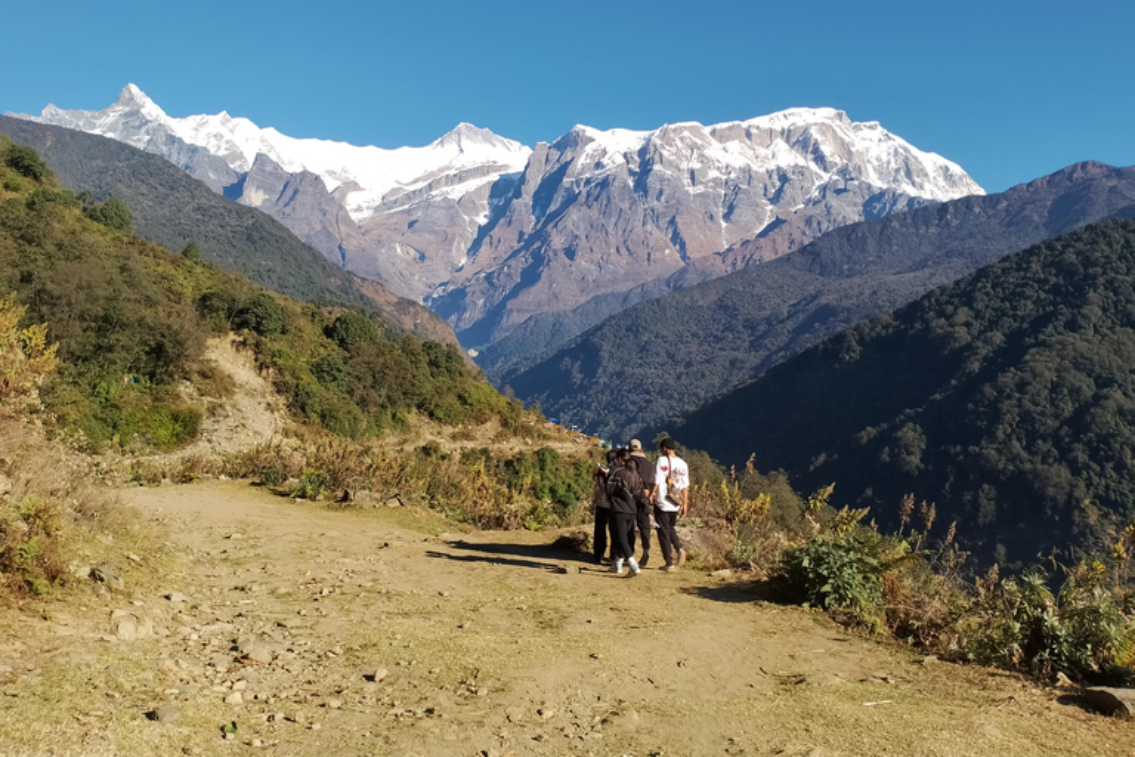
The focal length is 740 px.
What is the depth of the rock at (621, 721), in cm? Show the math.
Edge pixels: (603, 719), (640, 719)
True size ≈ 24.4 cm
Size in the image = 640 − 603 = 37 px
Depth = focal length × true size / size in the image = 740 × 24.4 / 37 = 488.0 cm
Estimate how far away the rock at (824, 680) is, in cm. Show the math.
Edge pixels: (796, 681), (845, 681)
True size ≈ 38.2 cm
Size in the image = 845 − 796 = 49 px
Depth = focal length × true size / size in the image = 740 × 38.2 / 49 = 576.9 cm
